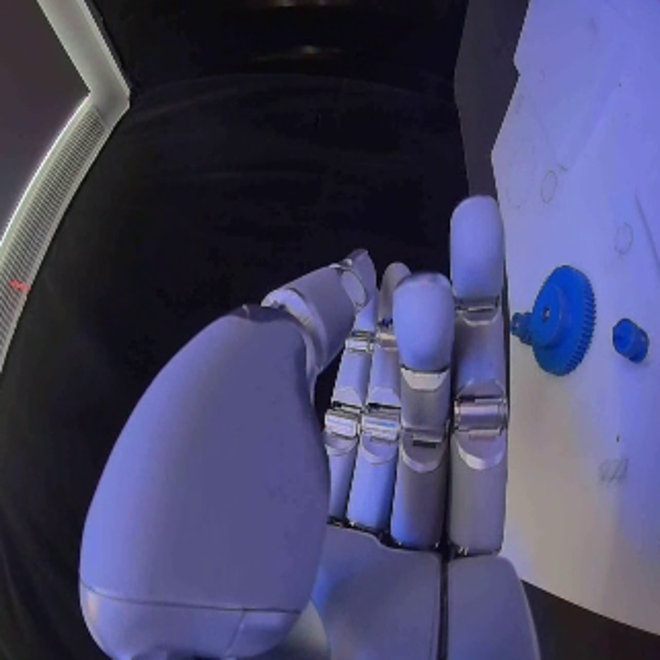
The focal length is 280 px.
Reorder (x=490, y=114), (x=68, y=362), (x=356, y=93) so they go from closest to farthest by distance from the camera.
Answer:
1. (x=490, y=114)
2. (x=68, y=362)
3. (x=356, y=93)

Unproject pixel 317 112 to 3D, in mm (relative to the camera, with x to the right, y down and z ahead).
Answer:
(-26, -595, 849)

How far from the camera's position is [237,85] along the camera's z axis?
97.8 centimetres

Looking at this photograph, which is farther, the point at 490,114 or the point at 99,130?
the point at 99,130

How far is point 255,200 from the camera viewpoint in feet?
2.47

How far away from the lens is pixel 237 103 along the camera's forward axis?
0.93m

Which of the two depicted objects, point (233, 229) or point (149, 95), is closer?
point (233, 229)

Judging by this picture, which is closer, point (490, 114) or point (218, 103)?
point (490, 114)

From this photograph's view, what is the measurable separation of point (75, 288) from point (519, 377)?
1.24 metres

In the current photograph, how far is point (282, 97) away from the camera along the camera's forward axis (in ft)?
2.96

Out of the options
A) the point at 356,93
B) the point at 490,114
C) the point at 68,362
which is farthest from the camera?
the point at 356,93

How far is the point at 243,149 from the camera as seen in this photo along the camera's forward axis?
0.83m

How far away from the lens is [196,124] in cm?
93.2

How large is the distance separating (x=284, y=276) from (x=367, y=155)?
0.39m

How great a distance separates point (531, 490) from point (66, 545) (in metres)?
1.08

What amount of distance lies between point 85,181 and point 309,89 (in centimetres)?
113.0

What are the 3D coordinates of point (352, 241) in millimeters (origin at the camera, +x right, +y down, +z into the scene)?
(57, -175, 678)

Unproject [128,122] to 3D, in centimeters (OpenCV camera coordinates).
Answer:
(-101.4, -91.6, 107.2)

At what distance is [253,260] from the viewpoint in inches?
27.15

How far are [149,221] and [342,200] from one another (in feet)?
2.11

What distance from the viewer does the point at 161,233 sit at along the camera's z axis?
0.76 metres

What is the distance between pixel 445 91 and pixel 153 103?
4.405 ft

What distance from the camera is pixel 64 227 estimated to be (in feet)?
2.90
